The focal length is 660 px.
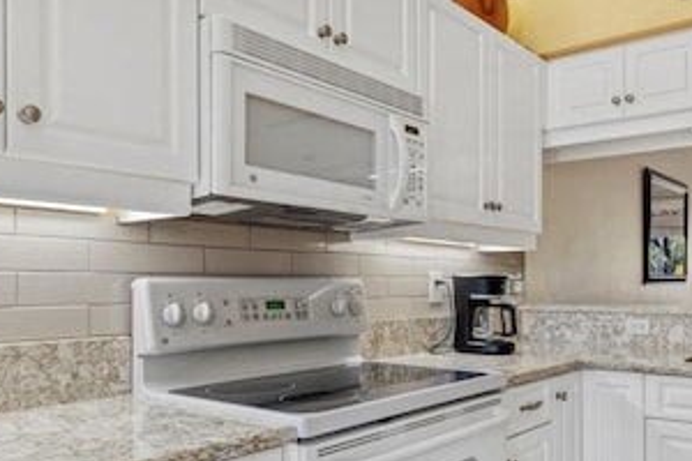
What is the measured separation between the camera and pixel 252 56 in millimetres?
1642

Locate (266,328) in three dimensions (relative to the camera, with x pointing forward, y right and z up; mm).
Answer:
(1901, -207, -280)

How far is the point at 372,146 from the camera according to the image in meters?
1.88

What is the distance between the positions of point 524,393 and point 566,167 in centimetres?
155

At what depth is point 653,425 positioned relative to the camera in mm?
2044

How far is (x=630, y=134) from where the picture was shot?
95.8 inches

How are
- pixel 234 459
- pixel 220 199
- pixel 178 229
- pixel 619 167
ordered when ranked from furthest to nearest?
pixel 619 167 → pixel 178 229 → pixel 220 199 → pixel 234 459

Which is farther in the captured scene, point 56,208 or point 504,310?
point 504,310

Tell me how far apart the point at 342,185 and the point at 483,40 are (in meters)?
0.98

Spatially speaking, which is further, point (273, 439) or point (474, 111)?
point (474, 111)

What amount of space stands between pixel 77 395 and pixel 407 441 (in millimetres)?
763

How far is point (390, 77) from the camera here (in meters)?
2.04

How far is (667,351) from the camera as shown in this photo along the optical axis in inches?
96.3

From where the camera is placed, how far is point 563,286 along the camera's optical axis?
10.3 feet

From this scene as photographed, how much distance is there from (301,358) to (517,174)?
1.12 m

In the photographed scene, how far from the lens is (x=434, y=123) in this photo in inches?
86.6

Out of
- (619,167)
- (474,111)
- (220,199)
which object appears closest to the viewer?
(220,199)

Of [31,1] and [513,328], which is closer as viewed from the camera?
[31,1]

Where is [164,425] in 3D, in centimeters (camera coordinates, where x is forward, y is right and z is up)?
(136, -34, -39)

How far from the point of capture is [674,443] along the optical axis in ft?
6.52

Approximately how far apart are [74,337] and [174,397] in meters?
0.27

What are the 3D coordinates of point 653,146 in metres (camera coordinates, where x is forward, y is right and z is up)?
(2.52, 1.25, 0.35)

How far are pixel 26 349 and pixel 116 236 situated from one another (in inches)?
13.3
